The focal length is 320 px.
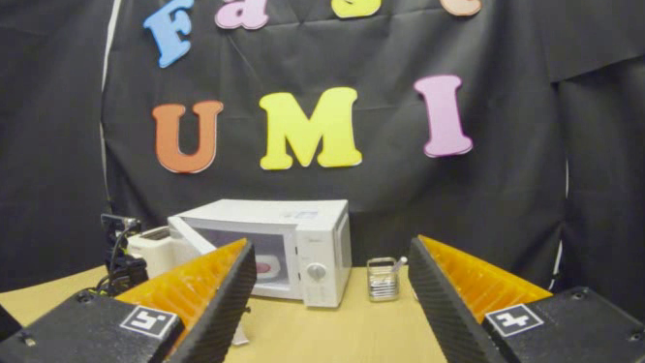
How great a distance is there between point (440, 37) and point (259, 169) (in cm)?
84.6

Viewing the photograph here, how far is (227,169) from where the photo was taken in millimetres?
1109

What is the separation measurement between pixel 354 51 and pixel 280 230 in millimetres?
740

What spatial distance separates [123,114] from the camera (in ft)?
3.647

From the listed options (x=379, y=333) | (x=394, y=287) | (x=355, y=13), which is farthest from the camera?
(x=355, y=13)

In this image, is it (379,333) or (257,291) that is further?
(257,291)

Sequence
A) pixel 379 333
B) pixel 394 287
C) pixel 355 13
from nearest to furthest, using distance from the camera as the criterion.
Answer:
pixel 379 333
pixel 394 287
pixel 355 13

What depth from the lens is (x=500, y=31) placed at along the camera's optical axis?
0.873 m

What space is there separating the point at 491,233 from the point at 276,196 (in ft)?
2.530

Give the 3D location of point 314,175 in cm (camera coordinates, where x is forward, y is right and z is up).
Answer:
(106.3, -2.8, 2.1)

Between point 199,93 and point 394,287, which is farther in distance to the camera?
point 199,93

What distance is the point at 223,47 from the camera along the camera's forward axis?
1079 mm

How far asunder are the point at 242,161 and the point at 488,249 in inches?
37.54

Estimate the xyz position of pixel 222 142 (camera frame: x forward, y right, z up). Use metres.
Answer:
(1.103, -0.371, 0.153)

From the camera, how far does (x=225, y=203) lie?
3.077 ft

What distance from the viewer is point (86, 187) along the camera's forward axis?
1.053 metres

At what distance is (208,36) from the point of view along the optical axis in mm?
1084

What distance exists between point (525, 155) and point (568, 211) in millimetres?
303

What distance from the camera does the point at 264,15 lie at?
103.3 centimetres

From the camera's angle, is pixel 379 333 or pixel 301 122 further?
pixel 301 122

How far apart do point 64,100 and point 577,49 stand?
191.6 cm

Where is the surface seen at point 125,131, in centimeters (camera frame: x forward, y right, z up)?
(111.2, -83.1, 20.0)

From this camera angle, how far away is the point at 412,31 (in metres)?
0.945
